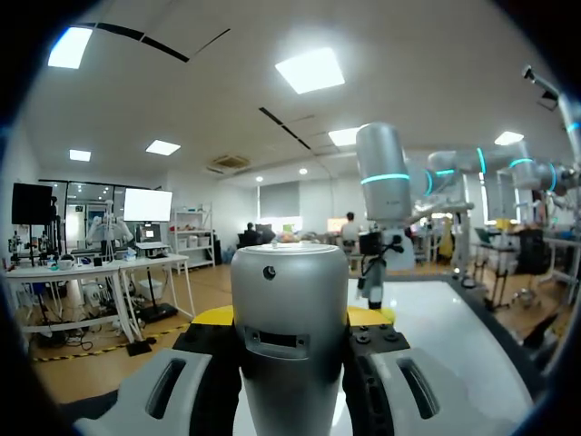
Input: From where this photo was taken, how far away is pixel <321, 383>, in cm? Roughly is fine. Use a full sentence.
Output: Pixel <321, 383> lies at roughly 7 cm from the camera.
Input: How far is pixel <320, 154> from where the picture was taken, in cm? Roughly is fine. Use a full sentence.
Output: Looking through the camera, pixel <320, 154> is about 413 cm away.
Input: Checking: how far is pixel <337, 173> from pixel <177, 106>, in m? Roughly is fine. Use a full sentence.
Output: Pixel <337, 173> and pixel <177, 106> are 4.39 m apart.
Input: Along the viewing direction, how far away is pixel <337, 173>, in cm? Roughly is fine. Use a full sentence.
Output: From the lens, pixel <337, 173> is about 526 cm away.
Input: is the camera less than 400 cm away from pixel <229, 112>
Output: Yes
